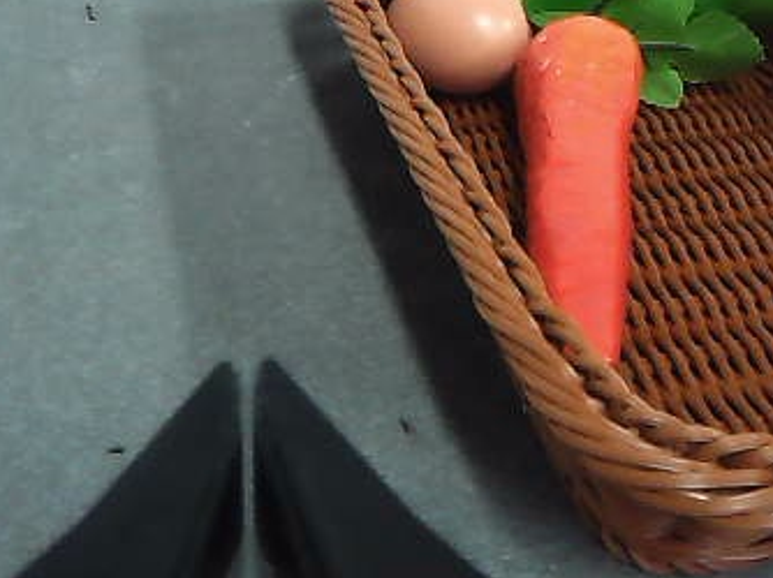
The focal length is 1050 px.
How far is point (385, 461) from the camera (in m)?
0.26
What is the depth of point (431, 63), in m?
0.37
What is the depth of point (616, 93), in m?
0.32
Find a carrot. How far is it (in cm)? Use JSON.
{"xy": [579, 77], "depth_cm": 32.0}
